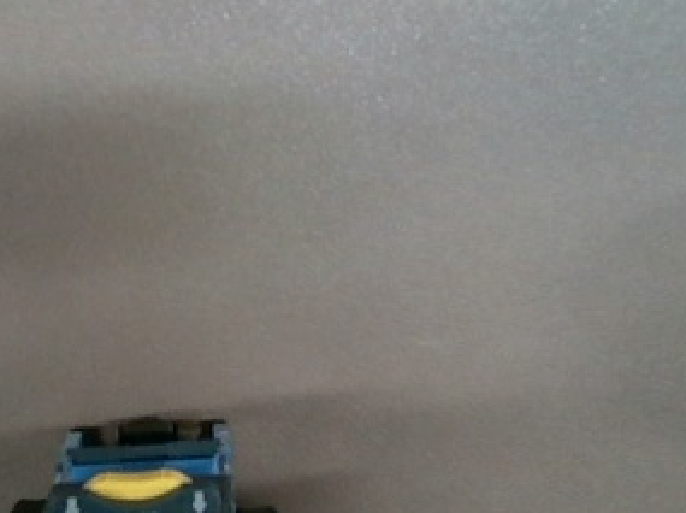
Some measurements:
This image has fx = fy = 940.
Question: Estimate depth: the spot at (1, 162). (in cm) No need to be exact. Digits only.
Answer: 17

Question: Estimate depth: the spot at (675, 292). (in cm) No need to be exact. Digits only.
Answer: 20

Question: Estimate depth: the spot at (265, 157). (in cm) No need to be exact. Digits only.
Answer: 18

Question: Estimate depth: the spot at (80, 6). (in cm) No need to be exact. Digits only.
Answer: 16

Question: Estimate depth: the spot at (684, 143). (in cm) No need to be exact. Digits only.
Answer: 19

